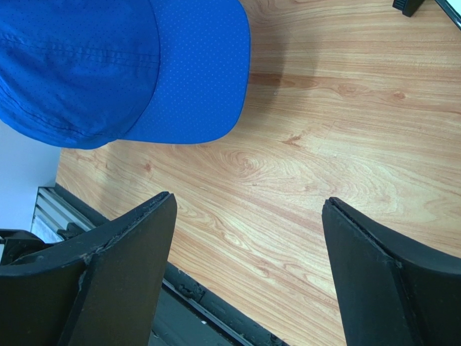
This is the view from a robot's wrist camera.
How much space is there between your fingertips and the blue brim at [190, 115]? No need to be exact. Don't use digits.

Eighteen centimetres

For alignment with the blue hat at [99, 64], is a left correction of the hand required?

Yes

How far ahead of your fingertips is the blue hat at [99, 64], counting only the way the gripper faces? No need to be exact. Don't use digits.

Fifteen centimetres

